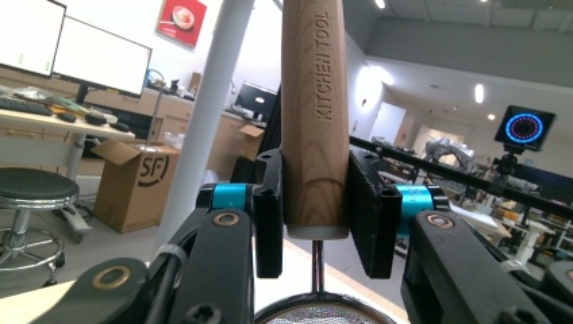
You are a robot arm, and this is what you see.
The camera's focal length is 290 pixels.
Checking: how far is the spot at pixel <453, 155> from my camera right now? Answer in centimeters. 282.9 centimeters.
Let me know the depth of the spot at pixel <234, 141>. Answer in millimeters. 3408 millimeters.
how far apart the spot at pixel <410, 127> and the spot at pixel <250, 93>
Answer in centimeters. 324.4 centimeters.
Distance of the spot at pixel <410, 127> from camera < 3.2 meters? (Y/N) N.
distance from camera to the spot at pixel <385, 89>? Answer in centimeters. 563.3 centimeters.
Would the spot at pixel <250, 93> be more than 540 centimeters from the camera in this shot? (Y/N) N.
